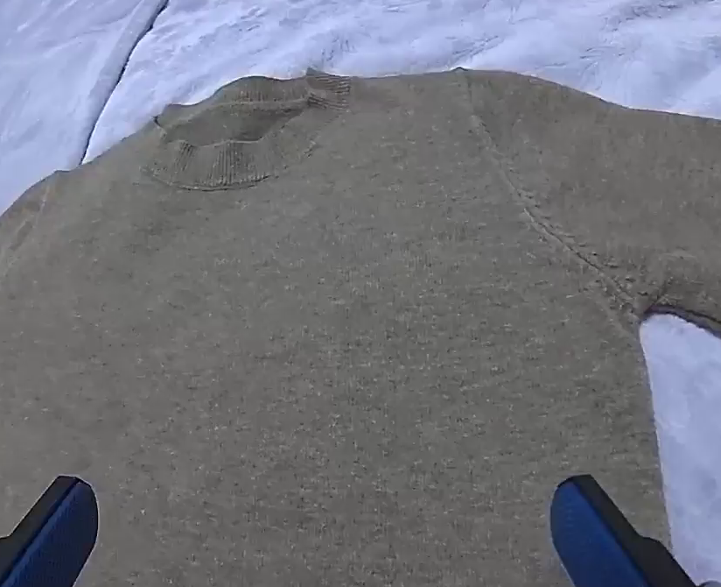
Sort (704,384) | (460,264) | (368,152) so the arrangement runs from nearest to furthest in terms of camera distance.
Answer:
1. (704,384)
2. (460,264)
3. (368,152)

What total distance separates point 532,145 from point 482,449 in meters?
0.179

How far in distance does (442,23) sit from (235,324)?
28.6 cm

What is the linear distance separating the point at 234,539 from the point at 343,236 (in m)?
0.147

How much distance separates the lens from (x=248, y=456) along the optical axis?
20.0 centimetres

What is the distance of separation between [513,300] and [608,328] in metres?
0.044

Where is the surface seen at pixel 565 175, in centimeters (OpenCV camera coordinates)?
(11.1, -6.4, 27.0)

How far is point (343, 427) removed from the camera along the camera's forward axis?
203mm

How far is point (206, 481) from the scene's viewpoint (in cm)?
19.6

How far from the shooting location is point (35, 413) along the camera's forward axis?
22.2cm

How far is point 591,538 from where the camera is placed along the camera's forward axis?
0.299ft

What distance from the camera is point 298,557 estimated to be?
172mm

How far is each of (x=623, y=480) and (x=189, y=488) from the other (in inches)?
6.54

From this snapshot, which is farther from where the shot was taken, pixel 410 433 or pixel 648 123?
pixel 648 123

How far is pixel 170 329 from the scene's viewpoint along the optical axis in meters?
0.242

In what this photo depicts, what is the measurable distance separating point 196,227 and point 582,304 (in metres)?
0.198

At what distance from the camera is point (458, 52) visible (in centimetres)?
35.3

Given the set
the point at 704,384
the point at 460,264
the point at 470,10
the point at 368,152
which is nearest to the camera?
the point at 704,384

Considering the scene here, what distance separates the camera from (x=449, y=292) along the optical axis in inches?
9.11

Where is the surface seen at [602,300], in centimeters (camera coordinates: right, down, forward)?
(10.7, 0.2, 22.1)

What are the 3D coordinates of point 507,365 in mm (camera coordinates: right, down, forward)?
(59, 28, 208)

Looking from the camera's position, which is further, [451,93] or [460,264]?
[451,93]
